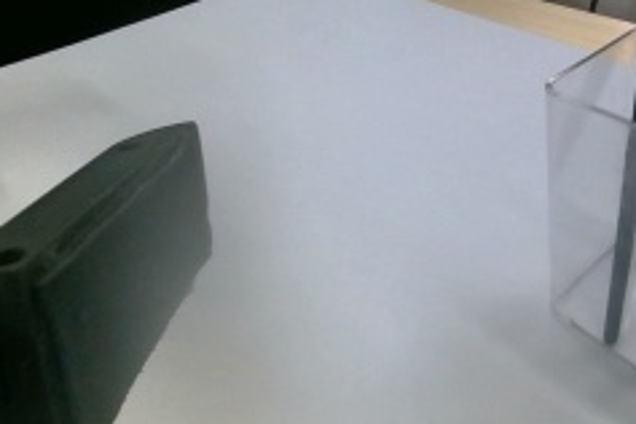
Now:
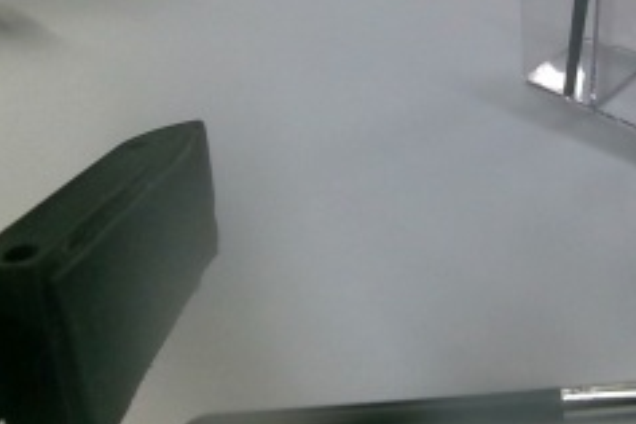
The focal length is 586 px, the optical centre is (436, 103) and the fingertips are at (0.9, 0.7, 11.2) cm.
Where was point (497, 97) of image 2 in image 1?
[517, 335]
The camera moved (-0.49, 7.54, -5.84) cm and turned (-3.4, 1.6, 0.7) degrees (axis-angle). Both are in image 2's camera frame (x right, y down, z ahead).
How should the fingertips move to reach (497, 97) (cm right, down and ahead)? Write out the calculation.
Match in image 1: (517, 335)
Lens distortion: small
With the camera's turn undone = (517, 335) rotated by (3.4, -1.6, -0.7) degrees = (501, 294)
Parallax in y = 294 - 97 = 197 px
Pixels from centre = 294 - 103 = 191 px
Depth = (focal length · move down - pixels from centre · move ahead) / parallax = (586 · 7.54 - 191 · (-5.84)) / 197 = (4418.44 - (-1115.44)) / 197 = 5533.88 / 197 = 28.1 cm
Right of the camera = (x - centre x) · depth / focal length = (497 - 436) · 28.1 / 586 = 2.9 cm
Down from the camera = (y - centre y) · depth / focal length = (97 - 103) · 28.1 / 586 = -0.3 cm
From the fingertips = (right, down, depth) - fingertips = (2.9, -0.3, 28.1) - (0.9, 0.7, 11.2) = (2.0, -1.0, 16.9) cm
If I closed now, would that point be between the fingertips? no
